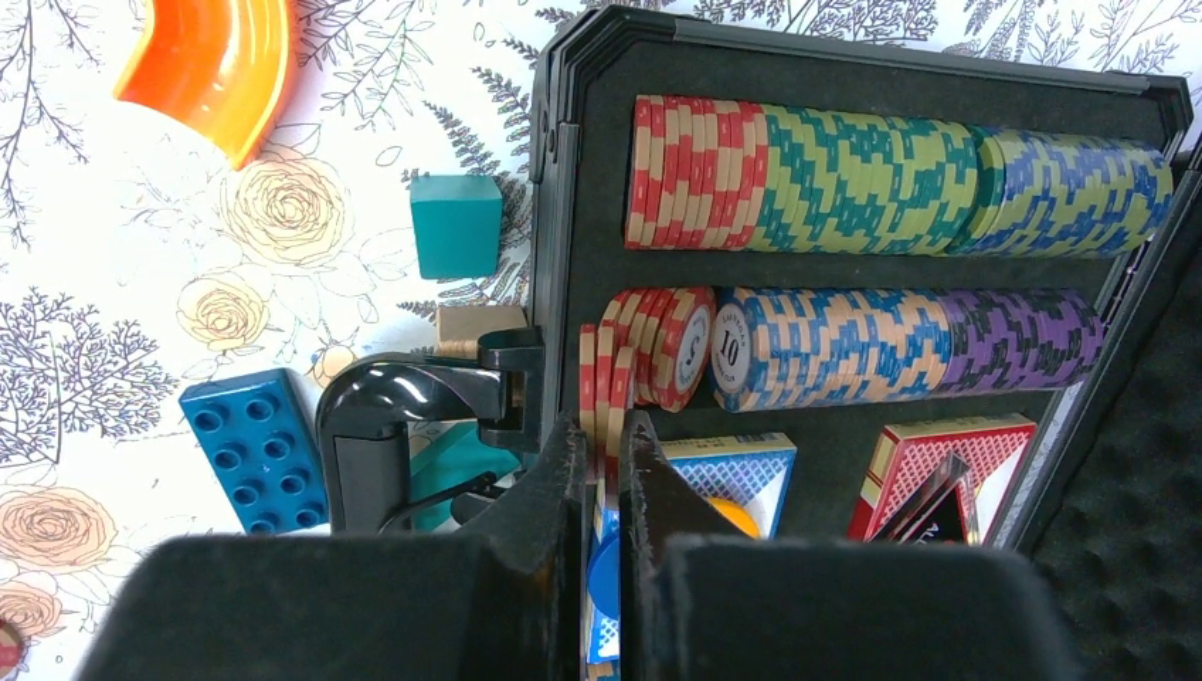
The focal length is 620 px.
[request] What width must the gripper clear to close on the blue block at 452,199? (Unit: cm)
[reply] 2.4 centimetres
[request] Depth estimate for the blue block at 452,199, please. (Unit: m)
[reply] 0.168 metres
